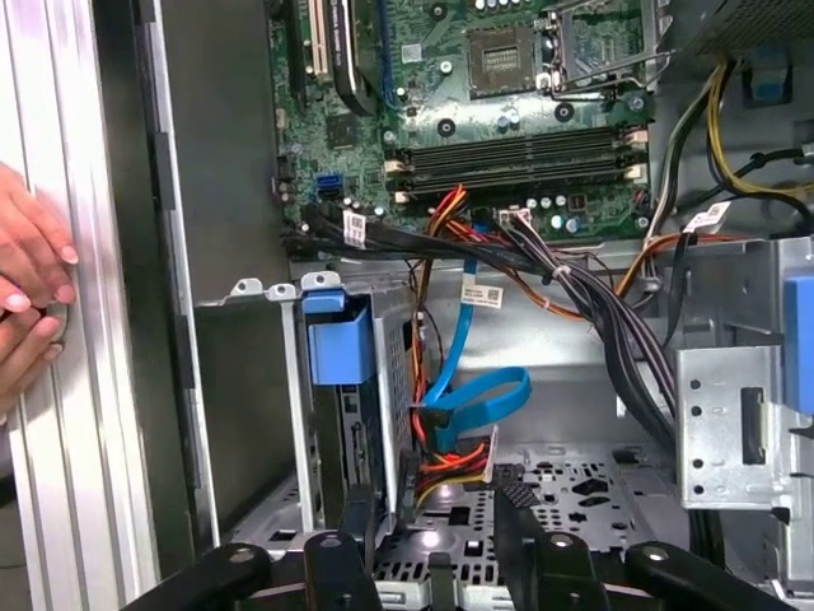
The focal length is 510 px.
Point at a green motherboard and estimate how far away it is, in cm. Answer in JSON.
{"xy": [462, 105], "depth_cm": 32.9}
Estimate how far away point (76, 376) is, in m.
0.428
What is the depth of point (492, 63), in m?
0.322
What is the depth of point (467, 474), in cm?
21.0
